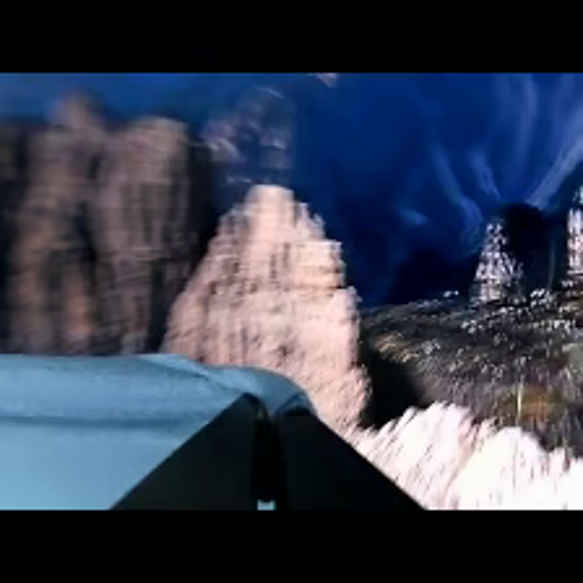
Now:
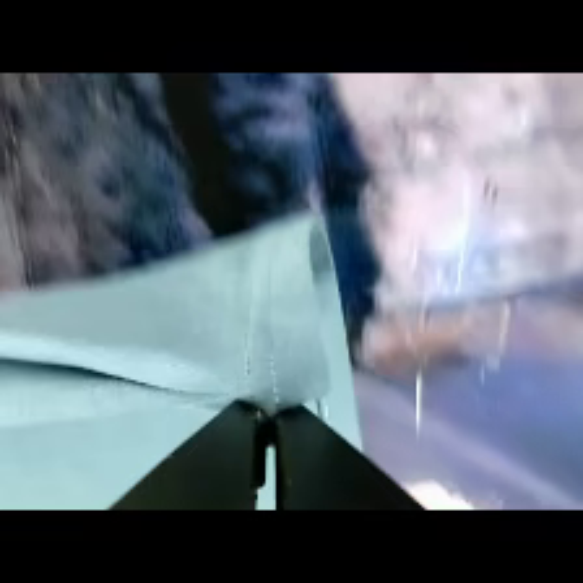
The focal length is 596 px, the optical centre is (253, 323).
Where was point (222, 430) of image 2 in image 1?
on the gripper
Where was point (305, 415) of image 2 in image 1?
on the gripper
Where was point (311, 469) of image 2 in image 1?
on the gripper
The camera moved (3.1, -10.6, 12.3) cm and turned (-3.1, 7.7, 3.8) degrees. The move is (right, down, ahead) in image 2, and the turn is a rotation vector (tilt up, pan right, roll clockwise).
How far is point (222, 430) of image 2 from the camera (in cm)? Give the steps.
In image 1: it moves with the camera, so can't triangulate
Depth ≈ 16.2 cm
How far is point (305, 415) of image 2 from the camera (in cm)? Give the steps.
In image 1: it moves with the camera, so can't triangulate
Depth ≈ 17.1 cm
